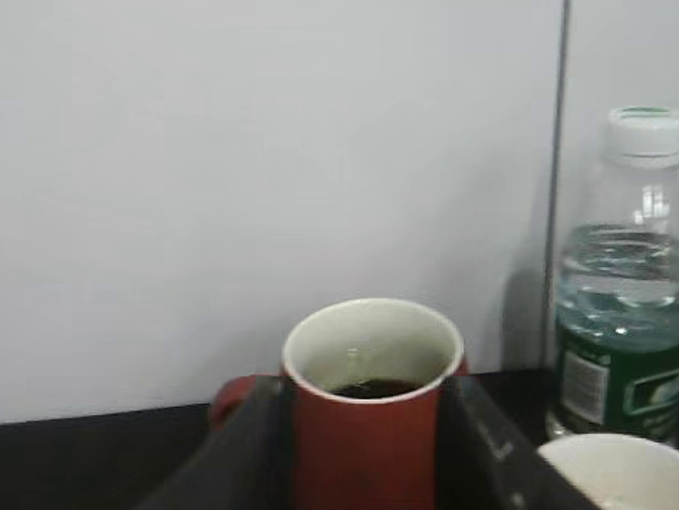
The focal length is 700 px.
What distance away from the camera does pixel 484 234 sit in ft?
1.505

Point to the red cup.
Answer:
[369, 436]

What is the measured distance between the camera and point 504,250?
464 mm

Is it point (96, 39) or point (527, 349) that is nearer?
point (96, 39)

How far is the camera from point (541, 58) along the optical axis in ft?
1.330

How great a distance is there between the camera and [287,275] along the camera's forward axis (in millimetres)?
455

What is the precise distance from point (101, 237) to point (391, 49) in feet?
0.669

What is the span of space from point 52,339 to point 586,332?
0.319 meters

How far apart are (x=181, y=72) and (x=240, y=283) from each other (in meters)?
0.137

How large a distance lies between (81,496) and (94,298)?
0.384 ft

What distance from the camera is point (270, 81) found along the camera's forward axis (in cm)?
39.8

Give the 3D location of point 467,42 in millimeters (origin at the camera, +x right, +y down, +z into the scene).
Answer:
(73, -121, 399)

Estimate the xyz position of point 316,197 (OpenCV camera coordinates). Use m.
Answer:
(-0.014, -0.035, 0.433)

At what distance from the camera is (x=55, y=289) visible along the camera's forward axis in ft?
1.430

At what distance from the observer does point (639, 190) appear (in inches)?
12.56

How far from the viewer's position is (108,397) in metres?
0.469

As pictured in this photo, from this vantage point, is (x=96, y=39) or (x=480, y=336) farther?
(x=480, y=336)
